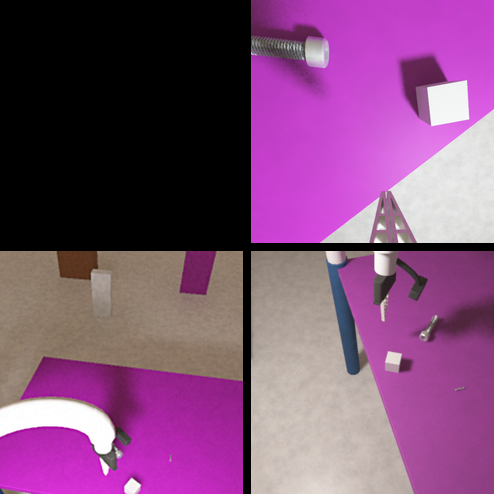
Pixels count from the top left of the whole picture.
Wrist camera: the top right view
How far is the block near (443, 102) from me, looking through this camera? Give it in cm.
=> Roughly 18.4 cm from the viewpoint.
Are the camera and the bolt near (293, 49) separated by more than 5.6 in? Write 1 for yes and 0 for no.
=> 1
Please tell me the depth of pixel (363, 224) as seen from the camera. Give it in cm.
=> Close to 119.8 cm.
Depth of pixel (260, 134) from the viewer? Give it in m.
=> It's 0.224 m away.
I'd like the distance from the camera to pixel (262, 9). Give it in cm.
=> Roughly 19.5 cm.
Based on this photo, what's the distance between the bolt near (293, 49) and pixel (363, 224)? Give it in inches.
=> roughly 50.5 in
